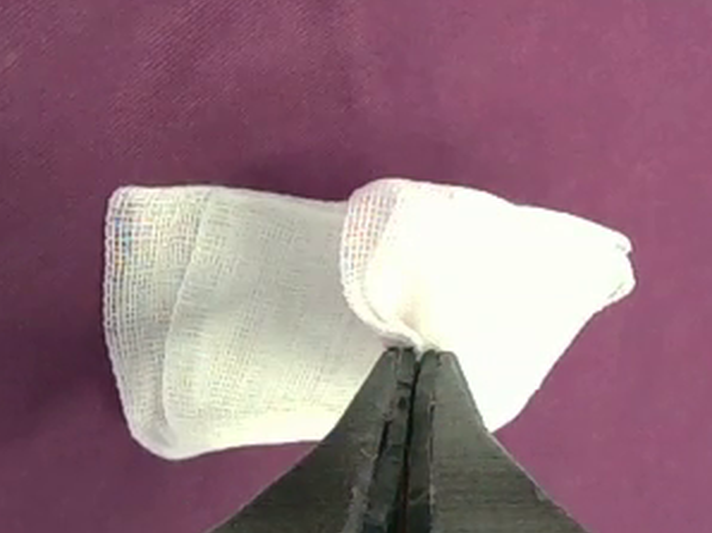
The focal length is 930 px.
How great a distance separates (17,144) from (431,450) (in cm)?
8.1

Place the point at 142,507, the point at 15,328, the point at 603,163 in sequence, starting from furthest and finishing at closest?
the point at 603,163 → the point at 142,507 → the point at 15,328

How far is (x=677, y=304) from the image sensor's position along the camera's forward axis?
23.7 centimetres

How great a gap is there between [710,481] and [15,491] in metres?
0.197

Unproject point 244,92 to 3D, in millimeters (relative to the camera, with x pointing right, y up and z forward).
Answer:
(-18, 30, 159)

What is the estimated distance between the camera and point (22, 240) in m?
0.148

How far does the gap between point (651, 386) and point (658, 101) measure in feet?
0.252

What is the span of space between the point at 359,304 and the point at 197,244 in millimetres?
32

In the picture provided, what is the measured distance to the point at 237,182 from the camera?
16.3cm

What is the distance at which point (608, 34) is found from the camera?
198mm

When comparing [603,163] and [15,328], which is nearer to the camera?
[15,328]

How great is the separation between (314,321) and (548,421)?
3.13 inches

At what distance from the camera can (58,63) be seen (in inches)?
5.61

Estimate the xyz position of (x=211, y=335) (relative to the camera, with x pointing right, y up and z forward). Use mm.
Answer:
(-25, -12, 167)

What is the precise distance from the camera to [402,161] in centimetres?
18.0

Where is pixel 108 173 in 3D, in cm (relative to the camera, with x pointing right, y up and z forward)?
(-3.8, 1.5, 15.2)

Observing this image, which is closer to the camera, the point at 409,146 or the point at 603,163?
the point at 409,146

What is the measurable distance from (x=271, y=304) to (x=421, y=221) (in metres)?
0.036

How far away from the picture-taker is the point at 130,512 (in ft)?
0.565

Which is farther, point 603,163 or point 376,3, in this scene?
point 603,163

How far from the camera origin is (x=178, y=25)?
15.0 cm

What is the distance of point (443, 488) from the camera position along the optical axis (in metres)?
0.090

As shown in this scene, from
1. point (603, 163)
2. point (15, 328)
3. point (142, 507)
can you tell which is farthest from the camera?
point (603, 163)
